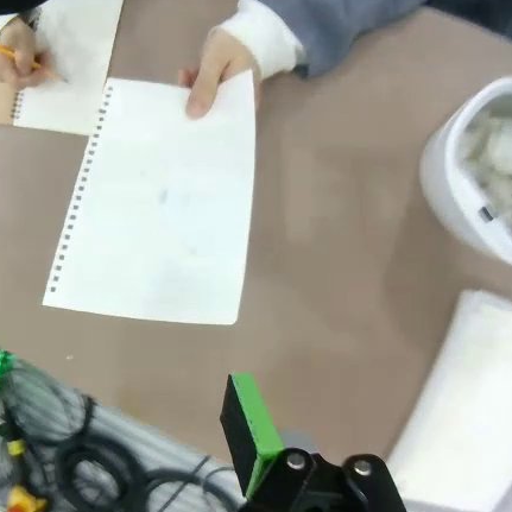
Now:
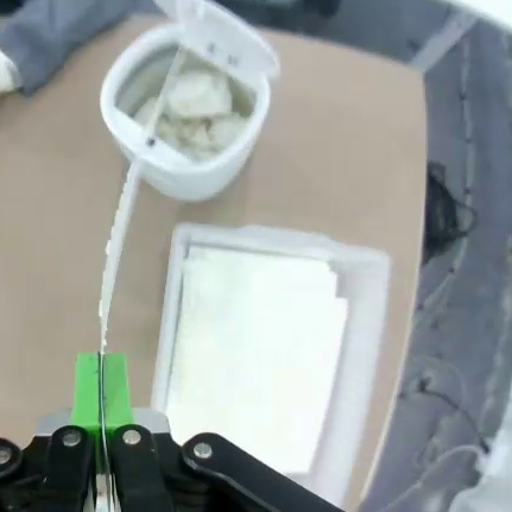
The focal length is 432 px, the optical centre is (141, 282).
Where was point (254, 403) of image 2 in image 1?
[470, 449]
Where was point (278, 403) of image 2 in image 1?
[488, 452]
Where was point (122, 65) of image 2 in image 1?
[468, 118]
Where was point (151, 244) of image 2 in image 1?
[426, 283]
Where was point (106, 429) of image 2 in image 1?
on the gripper
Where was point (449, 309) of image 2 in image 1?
out of view
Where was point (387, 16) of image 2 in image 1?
out of view
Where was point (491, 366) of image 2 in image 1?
out of view
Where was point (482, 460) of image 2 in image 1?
out of view
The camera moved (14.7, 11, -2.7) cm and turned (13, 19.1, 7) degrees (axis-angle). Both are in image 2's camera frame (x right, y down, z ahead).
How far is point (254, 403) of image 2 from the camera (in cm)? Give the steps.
In image 1: (470, 449)
Lens distortion: too large to triangulate
Estimated depth ≈ 45.3 cm
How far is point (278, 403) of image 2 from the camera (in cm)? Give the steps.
In image 1: (488, 452)
Lens distortion: too large to triangulate
Estimated depth ≈ 45.0 cm
